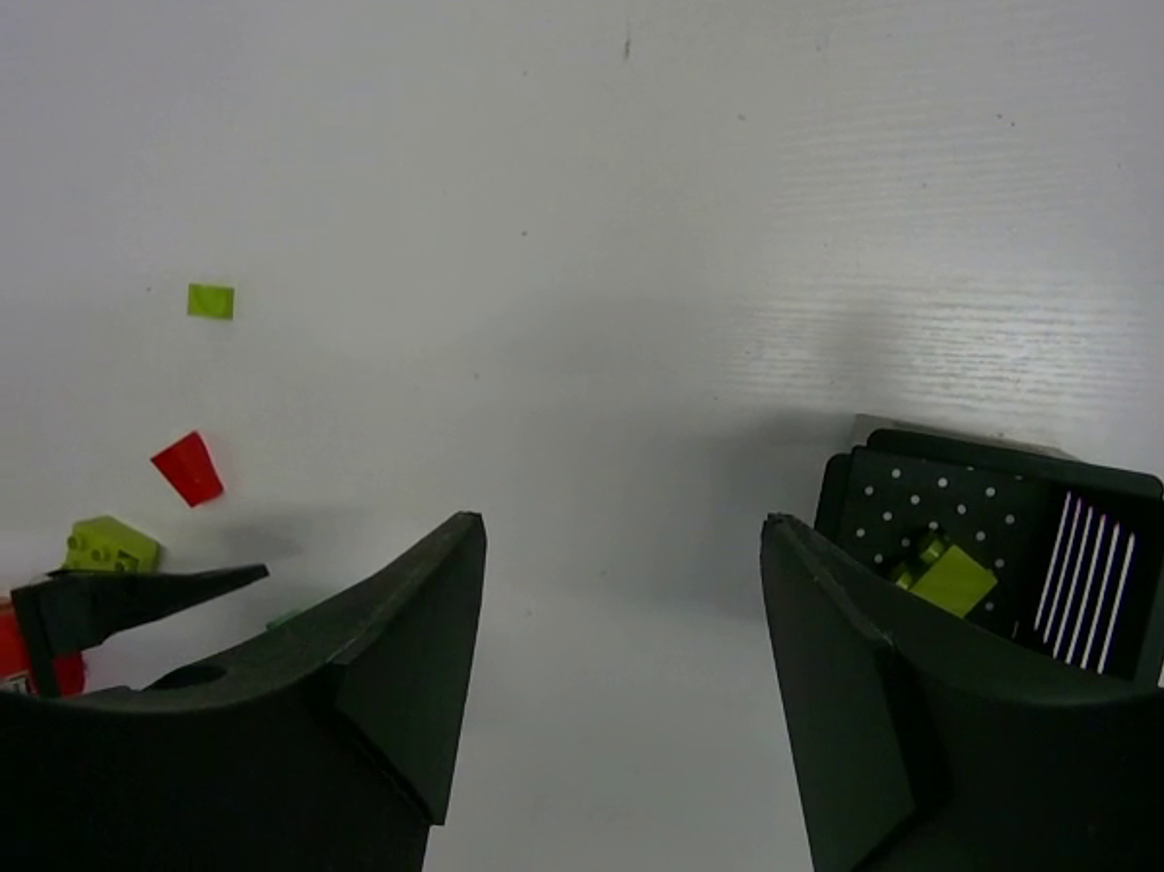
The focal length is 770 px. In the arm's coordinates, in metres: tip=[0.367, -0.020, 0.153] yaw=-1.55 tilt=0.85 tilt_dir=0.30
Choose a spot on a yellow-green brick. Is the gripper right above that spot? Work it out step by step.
Yellow-green brick: pixel (208, 300)
Spot straight below the gripper: (751, 447)
Error right in the image ≈ -0.263 m
Error up in the image ≈ 0.066 m
Image right, in the arm's axes = (cos(yaw), sin(yaw)) = (cos(-1.55), sin(-1.55)) = (0.021, -1.000)
Image up, in the arm's axes = (-sin(yaw), cos(yaw)) = (1.000, 0.021)
Move = error right * image right + error up * image up = -0.263 * (0.021, -1.000) + 0.066 * (1.000, 0.021) = (0.060, 0.264) m
Target = tip + move = (0.367, -0.020) + (0.060, 0.264) = (0.427, 0.244) m
Distance to move = sqrt(0.060^2 + 0.264^2) = 0.271 m
Lined up (within 0.02 m)? 0.271 >= 0.02, so no
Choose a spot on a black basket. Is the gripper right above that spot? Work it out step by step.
Black basket: pixel (1085, 546)
Spot straight below the gripper: (751, 447)
Error right in the image ≈ 0.111 m
Error up in the image ≈ -0.024 m
Image right, in the arm's axes = (cos(yaw), sin(yaw)) = (cos(-1.55), sin(-1.55)) = (0.021, -1.000)
Image up, in the arm's axes = (-sin(yaw), cos(yaw)) = (1.000, 0.021)
Move = error right * image right + error up * image up = 0.111 * (0.021, -1.000) + (-0.024) * (1.000, 0.021) = (-0.022, -0.112) m
Target = tip + move = (0.367, -0.020) + (-0.022, -0.112) = (0.345, -0.132) m
Distance to move = sqrt((-0.022)^2 + (-0.112)^2) = 0.114 m
Lined up (within 0.02 m)? 0.114 >= 0.02, so no
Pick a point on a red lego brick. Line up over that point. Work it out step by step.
Red lego brick: pixel (183, 463)
Spot straight below the gripper: (751, 447)
Error right in the image ≈ -0.277 m
Error up in the image ≈ -0.013 m
Image right, in the arm's axes = (cos(yaw), sin(yaw)) = (cos(-1.55), sin(-1.55)) = (0.021, -1.000)
Image up, in the arm's axes = (-sin(yaw), cos(yaw)) = (1.000, 0.021)
Move = error right * image right + error up * image up = -0.277 * (0.021, -1.000) + (-0.013) * (1.000, 0.021) = (-0.019, 0.277) m
Target = tip + move = (0.367, -0.020) + (-0.019, 0.277) = (0.348, 0.257) m
Distance to move = sqrt((-0.019)^2 + 0.277^2) = 0.278 m
Already lined up (within 0.02 m)? 0.278 >= 0.02, so no
